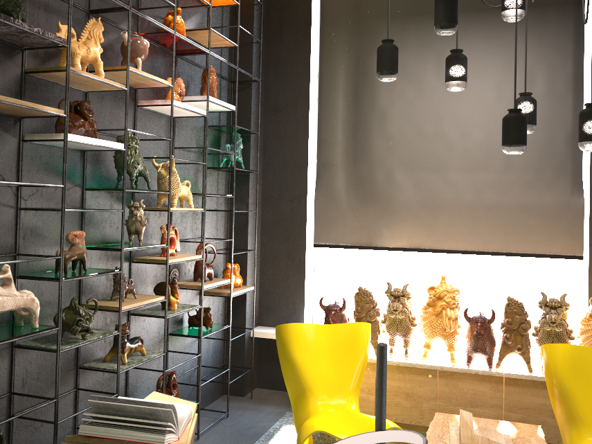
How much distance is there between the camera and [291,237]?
5521 mm

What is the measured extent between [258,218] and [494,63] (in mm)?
2405

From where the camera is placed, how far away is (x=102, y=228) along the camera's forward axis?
3641mm

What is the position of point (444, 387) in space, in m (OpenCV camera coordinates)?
(1.08, 1.20, 4.53)

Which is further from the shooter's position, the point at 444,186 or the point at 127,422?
the point at 444,186

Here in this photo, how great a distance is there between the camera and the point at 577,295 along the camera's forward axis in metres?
5.06

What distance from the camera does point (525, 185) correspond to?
490 centimetres

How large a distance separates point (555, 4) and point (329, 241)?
2658 millimetres

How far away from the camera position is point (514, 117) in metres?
3.13

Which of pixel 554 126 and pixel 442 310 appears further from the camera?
pixel 554 126

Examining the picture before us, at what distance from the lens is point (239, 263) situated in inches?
211

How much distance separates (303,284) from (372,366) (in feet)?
3.56

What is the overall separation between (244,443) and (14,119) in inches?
105

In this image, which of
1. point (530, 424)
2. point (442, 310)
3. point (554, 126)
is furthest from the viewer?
point (554, 126)

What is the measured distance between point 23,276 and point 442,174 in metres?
3.38

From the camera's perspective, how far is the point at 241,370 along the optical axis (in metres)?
5.37

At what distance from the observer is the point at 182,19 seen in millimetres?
4453

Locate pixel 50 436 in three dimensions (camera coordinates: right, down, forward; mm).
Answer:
(-1303, 1135, 3297)

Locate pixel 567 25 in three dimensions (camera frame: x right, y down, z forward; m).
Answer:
(2.14, -1.55, 4.79)

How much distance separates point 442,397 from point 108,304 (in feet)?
8.22

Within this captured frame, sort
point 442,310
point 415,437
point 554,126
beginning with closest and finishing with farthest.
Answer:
point 415,437, point 442,310, point 554,126

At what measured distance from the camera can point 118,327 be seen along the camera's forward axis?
354 centimetres

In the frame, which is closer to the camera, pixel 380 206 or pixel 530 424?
pixel 530 424
